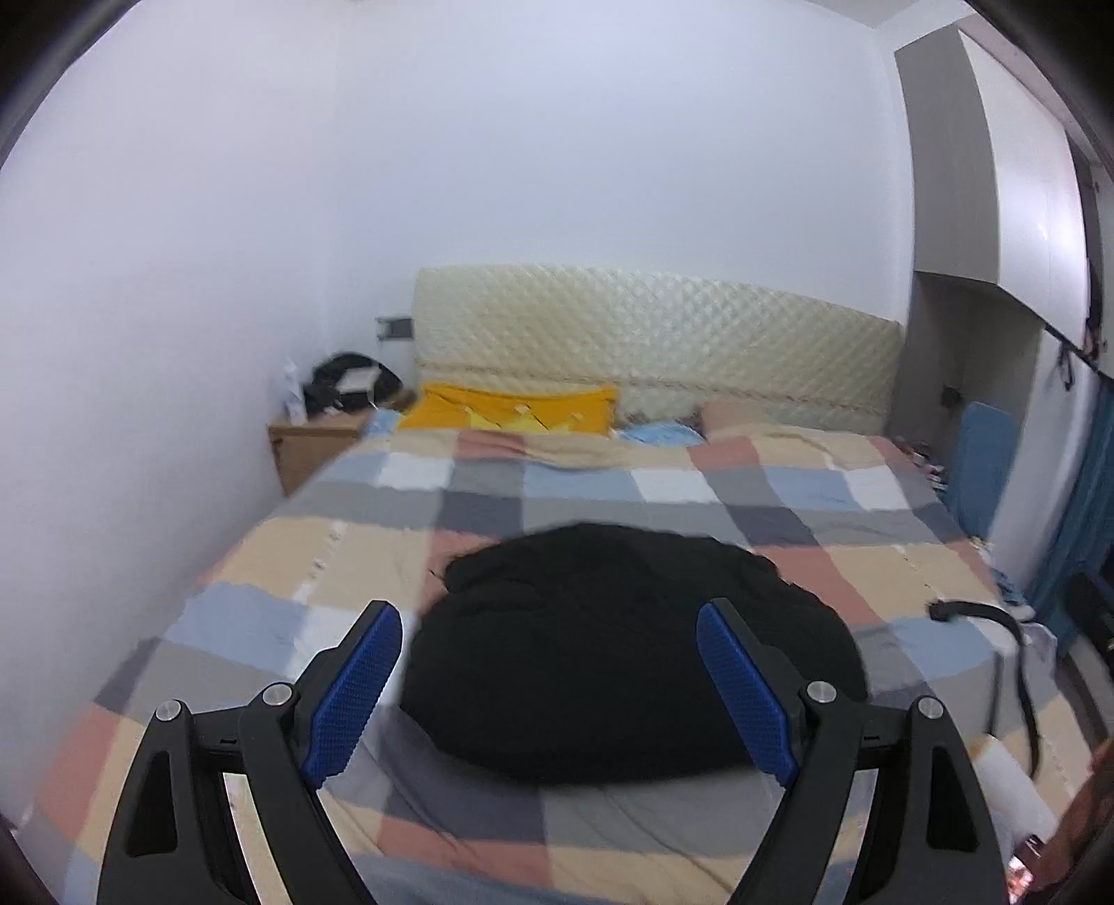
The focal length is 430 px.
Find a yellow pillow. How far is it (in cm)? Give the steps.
Pixel: (516, 411)
Endpoints: (414, 404), (614, 411)
Span in the image = √((614 - 414)² + (411 - 404)²) = 200 px
Actual span ≈ 60.9 cm
Depth = focal length × actual span / span in the image = 430 × 60.9 / 200 = 130.9 cm
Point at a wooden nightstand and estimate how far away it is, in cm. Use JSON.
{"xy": [314, 442], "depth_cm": 123.9}
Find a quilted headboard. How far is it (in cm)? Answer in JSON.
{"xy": [655, 348], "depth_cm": 127.4}
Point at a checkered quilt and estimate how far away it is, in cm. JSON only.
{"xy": [349, 551], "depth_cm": 71.1}
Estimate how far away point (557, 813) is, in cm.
33.5
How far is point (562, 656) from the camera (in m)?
0.363
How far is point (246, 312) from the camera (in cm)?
103.7
